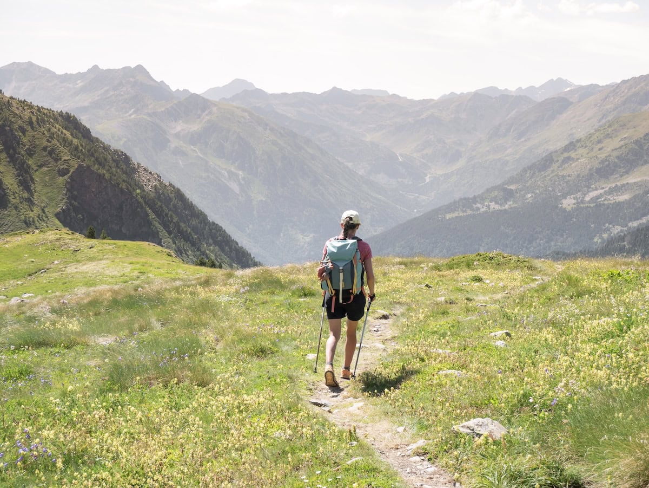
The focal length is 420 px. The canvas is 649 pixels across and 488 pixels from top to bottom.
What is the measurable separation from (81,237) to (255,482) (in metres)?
52.9

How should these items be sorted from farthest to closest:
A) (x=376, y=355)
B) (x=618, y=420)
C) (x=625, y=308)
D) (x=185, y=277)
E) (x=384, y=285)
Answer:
(x=185, y=277) → (x=384, y=285) → (x=376, y=355) → (x=625, y=308) → (x=618, y=420)

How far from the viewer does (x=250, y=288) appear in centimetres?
2106

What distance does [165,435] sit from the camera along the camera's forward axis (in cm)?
641

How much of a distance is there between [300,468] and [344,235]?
15.6 ft

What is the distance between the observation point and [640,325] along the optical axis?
8.17 meters

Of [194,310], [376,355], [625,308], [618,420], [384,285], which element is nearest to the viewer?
[618,420]

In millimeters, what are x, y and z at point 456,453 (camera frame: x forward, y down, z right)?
(5492, 2724, 1721)

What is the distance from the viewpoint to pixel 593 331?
8.61 metres

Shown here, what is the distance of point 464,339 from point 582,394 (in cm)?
457

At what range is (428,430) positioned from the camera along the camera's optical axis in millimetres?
6410

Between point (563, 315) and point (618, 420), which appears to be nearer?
point (618, 420)

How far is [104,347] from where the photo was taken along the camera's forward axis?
35.7ft

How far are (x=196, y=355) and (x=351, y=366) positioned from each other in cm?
389

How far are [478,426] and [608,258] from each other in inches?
882

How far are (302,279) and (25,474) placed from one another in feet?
58.5

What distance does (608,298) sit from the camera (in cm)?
1109

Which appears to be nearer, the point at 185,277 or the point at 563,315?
the point at 563,315

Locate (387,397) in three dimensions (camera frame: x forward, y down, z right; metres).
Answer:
(7.76, 2.81, 1.16)

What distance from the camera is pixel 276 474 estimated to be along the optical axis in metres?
5.30

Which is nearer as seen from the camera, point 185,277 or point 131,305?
point 131,305

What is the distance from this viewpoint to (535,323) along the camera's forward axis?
35.6 ft

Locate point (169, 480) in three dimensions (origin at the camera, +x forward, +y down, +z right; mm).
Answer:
(5336, 2988, -1959)
